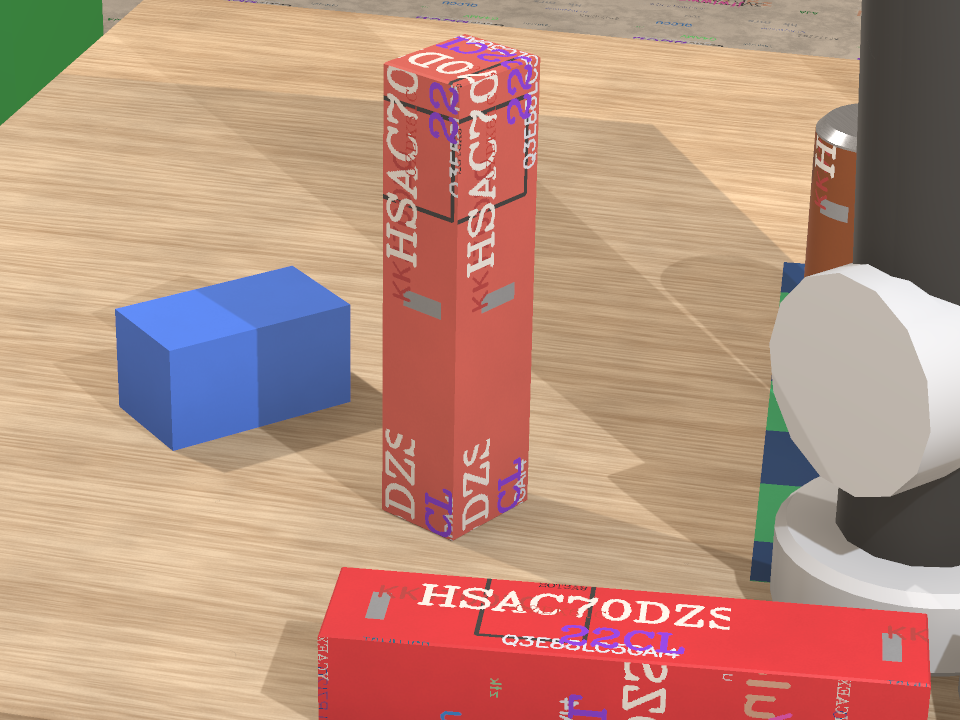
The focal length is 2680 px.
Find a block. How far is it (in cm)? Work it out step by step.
Pixel: (233, 356)
Edges: (118, 386), (349, 329)
Apparent size = sqrt((349 - 118)**2 + (386 - 329)**2) = 238 px
Actual size ~ 10.3 cm
Depth = focal length * actual size / apparent size = 2680 * 10.3 / 238 = 116.0 cm
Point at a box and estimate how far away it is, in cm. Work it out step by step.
Pixel: (458, 281)
Edges: (460, 536), (461, 35)
Apparent size = sqrt((461 - 460)**2 + (536 - 35)**2) = 501 px
Actual size ~ 19.8 cm
Depth = focal length * actual size / apparent size = 2680 * 19.8 / 501 = 105.9 cm
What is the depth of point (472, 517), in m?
1.071
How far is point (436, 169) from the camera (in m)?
1.005
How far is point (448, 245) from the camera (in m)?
1.013
